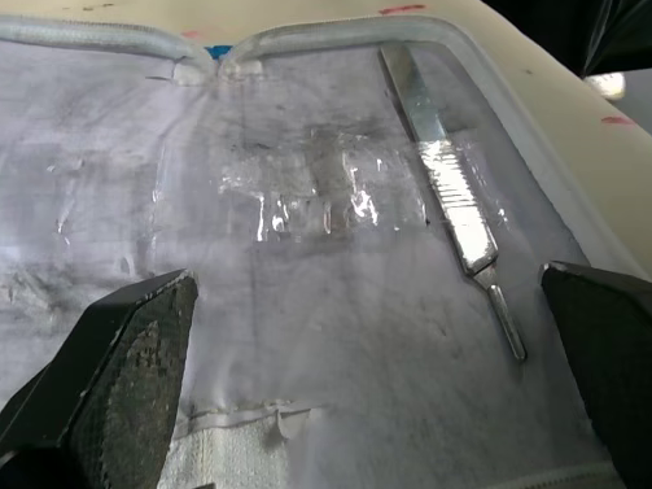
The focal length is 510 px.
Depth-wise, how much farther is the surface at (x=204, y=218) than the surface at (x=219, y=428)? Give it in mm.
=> About 30 mm
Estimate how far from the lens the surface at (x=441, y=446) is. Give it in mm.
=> About 81 mm
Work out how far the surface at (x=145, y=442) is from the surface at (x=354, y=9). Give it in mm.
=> About 182 mm
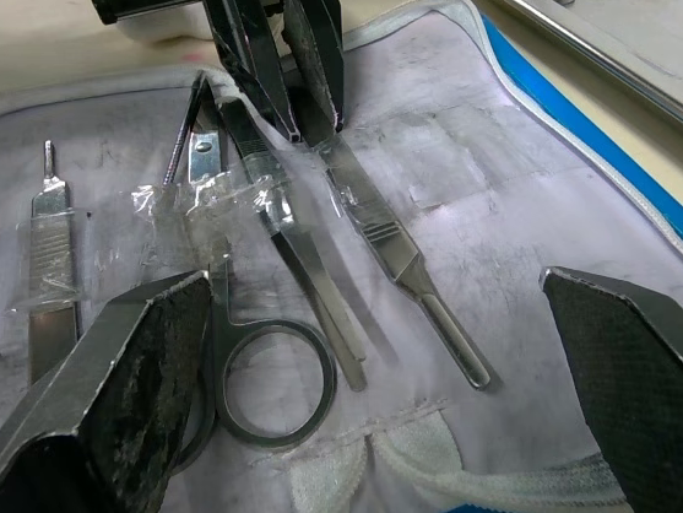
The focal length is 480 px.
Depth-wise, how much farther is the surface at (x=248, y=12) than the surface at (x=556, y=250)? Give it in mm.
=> About 32 mm
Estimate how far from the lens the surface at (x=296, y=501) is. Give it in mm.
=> About 84 mm
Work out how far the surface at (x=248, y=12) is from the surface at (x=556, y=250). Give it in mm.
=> About 111 mm
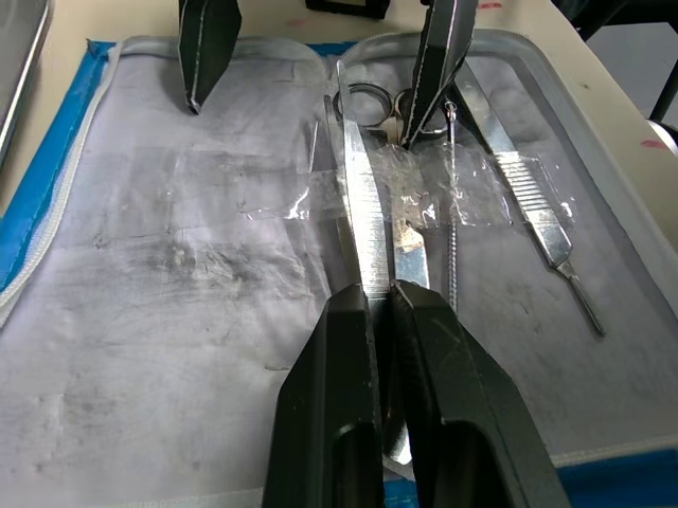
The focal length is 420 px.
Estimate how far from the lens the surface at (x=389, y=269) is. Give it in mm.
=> About 108 mm
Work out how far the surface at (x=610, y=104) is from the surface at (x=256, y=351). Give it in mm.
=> About 166 mm
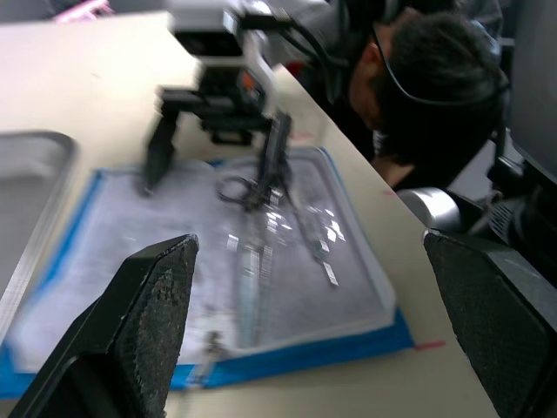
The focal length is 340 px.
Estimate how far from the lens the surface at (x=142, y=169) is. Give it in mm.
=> About 251 mm
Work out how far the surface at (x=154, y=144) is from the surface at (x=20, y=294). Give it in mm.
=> About 125 mm
